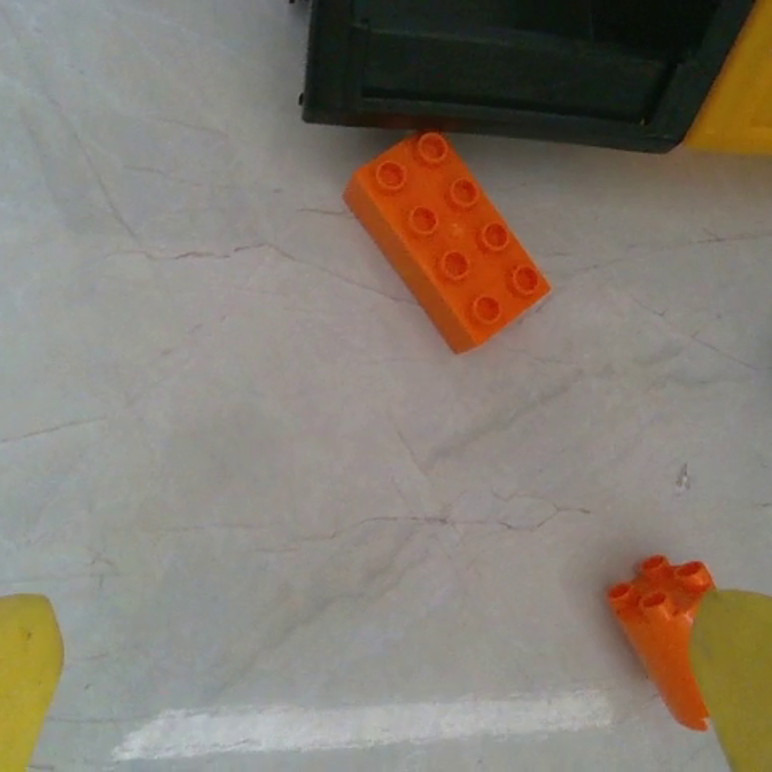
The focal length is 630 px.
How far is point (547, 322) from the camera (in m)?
0.21
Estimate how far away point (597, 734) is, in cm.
20.5
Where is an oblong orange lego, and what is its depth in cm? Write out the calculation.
Position in the image: (446, 240)
Opposite edges: (384, 153), (505, 325)
Apparent size = sqrt((505 - 384)^2 + (325 - 153)^2) = 210 px
Real size ≈ 6.3 cm
Depth = focal length * real size / apparent size = 630 * 6.3 / 210 = 18.9 cm
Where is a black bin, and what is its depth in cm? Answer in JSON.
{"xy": [507, 81], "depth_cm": 17.9}
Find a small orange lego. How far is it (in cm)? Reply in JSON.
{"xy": [661, 637], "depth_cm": 18.4}
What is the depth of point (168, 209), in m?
0.19
